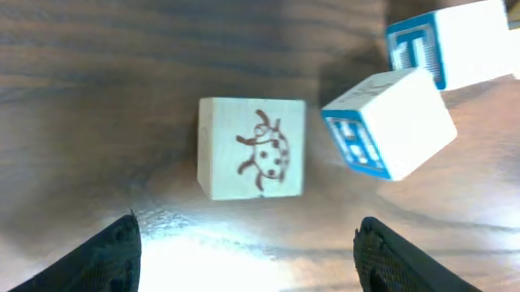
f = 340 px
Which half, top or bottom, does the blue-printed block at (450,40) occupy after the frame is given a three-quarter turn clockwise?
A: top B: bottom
A
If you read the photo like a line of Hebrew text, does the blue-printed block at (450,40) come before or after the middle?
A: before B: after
A
